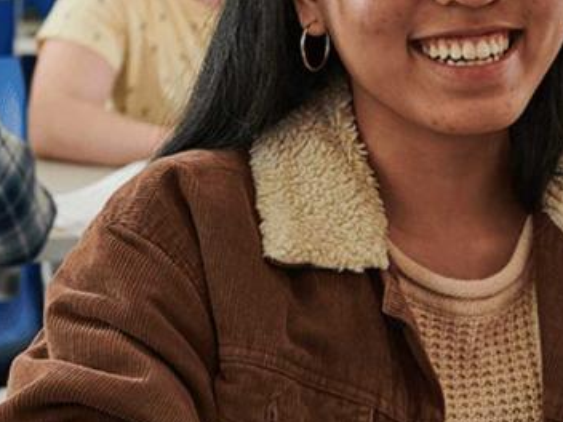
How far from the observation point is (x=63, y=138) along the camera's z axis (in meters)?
3.82

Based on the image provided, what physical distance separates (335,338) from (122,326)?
172mm

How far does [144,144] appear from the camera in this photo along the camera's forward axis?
3722mm

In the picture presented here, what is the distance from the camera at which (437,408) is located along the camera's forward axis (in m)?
1.55

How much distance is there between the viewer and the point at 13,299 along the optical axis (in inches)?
153

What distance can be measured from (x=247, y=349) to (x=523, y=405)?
217mm

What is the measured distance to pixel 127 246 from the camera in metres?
1.52

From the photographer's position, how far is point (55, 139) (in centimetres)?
383

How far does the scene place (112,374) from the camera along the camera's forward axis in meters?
1.44

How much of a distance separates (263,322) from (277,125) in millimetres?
209

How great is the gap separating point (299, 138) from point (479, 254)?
17 centimetres

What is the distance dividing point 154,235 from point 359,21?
25cm

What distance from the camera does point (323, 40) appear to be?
172 centimetres

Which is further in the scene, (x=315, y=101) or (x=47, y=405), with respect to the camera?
(x=315, y=101)

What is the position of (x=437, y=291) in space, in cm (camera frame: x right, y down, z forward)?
(12, 6, 161)

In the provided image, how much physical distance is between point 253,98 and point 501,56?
204 millimetres

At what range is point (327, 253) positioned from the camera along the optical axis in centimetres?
157

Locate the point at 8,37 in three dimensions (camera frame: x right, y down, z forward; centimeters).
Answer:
(-60, -38, 474)

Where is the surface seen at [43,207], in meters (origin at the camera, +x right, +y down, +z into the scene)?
(-0.31, -0.01, 2.84)
